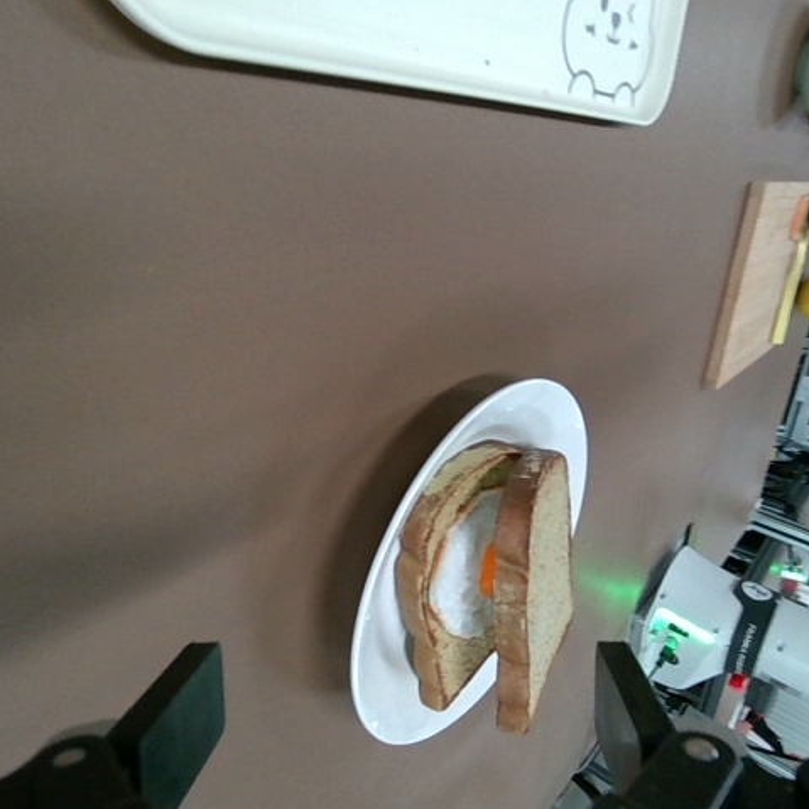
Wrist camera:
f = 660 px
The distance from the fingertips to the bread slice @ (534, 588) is 19.6 cm.
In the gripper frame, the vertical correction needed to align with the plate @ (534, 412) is 4.2 cm up.
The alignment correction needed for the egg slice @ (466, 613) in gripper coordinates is 1.9 cm to the right and 6.9 cm down.
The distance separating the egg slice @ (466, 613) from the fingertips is 20.9 cm.
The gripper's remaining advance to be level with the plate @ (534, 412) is 22.4 cm.
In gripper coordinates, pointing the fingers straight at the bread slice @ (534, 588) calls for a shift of 5.4 cm to the right and 4.9 cm down.
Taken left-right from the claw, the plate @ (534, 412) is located 5.8 cm to the right.
